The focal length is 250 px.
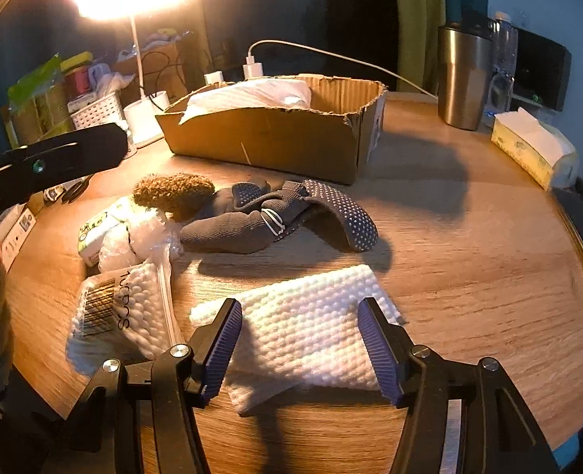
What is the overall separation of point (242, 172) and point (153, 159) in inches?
6.85

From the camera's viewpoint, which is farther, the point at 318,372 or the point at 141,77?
the point at 141,77

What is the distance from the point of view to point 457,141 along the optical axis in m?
0.259

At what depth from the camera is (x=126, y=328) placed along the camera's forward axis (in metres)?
0.105

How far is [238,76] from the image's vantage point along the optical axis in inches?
24.93

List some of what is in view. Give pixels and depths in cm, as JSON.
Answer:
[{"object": "swab bag", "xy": [117, 312], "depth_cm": 11.0}, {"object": "white cloth", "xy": [303, 329], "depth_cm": 11.4}]

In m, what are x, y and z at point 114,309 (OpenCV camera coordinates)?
(-0.101, 0.041, 0.111)

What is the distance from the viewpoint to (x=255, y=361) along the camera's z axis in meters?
0.107

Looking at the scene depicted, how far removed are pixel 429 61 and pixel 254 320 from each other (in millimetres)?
1018

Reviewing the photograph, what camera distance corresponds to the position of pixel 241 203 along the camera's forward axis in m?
0.183

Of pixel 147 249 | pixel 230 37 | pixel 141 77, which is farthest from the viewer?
pixel 230 37

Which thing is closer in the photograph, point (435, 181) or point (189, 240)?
point (189, 240)

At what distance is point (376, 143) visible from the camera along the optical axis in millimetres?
250

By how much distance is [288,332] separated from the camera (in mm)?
114

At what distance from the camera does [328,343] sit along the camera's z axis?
0.363 feet

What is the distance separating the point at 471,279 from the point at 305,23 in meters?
0.883

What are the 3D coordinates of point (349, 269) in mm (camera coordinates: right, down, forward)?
(31, 18, 132)

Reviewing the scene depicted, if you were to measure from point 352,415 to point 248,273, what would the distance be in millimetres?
105
